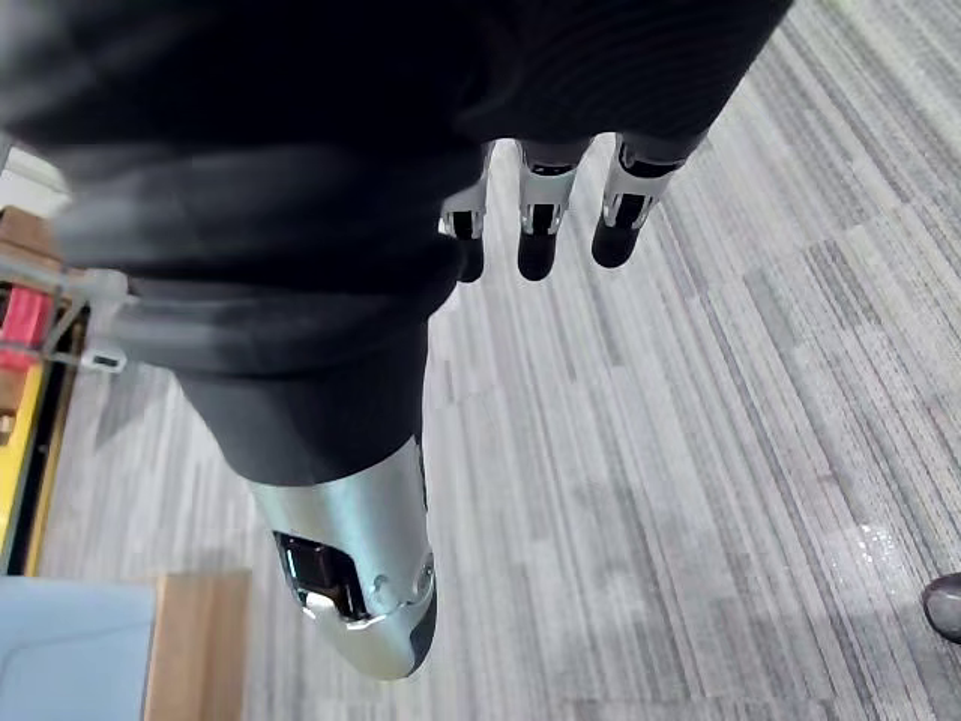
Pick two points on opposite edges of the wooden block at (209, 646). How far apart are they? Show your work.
Physical size ≈ 19.0 cm
Edge pixels: (153, 643), (245, 648)
Apparent size = sqrt((245 - 153)^2 + (648 - 643)^2) = 92 px
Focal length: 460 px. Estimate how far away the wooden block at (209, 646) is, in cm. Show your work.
Depth = focal length * physical size / apparent size = 460 * 19.0 / 92 = 95.0 cm
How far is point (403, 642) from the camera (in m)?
0.097
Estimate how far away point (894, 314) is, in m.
0.498
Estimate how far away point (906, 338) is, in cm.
48.7
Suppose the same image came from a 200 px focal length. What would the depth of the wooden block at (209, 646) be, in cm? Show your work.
Depth = focal length * physical size / apparent size = 200 * 19.0 / 92 = 41.3 cm
